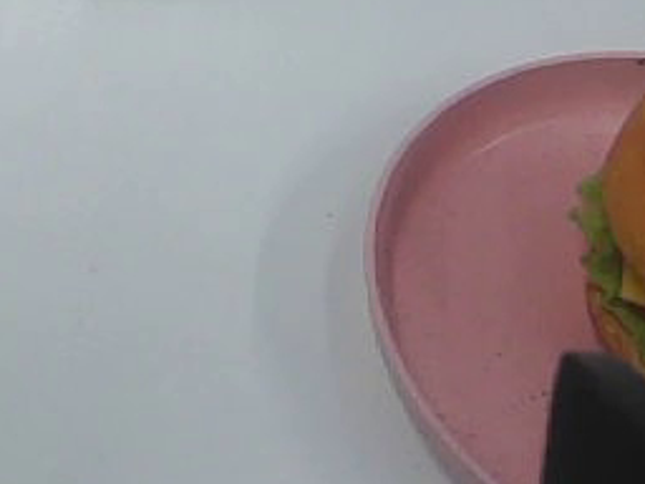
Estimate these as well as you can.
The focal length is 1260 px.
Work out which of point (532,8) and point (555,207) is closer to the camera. Point (555,207).
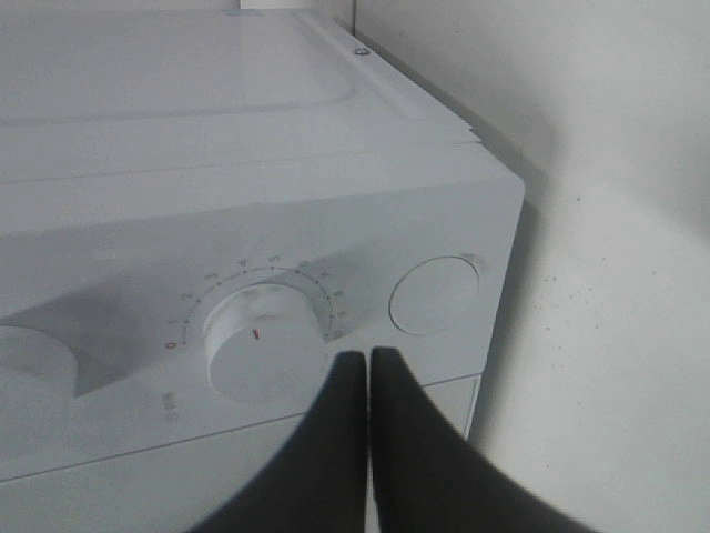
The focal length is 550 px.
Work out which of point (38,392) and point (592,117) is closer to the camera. Point (38,392).
